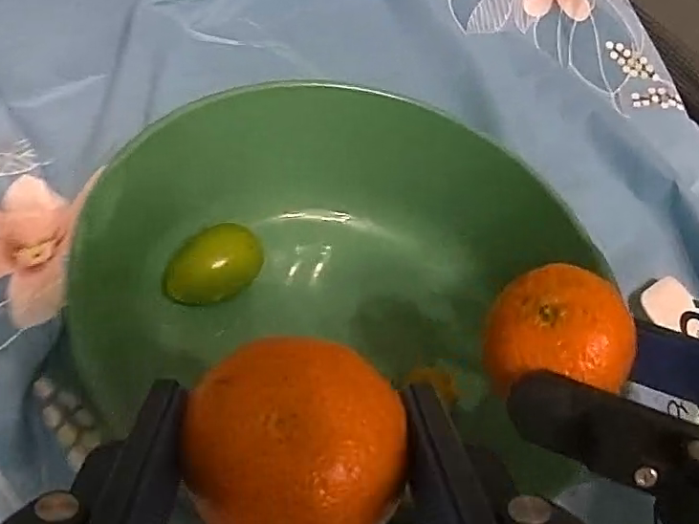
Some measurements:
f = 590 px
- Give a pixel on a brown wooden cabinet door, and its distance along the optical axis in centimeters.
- Not visible
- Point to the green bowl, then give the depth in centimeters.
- [329, 161], 28.7 cm
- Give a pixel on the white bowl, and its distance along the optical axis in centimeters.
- White bowl not found
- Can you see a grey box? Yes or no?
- No
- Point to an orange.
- [295, 447]
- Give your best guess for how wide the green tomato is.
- 4.6 cm
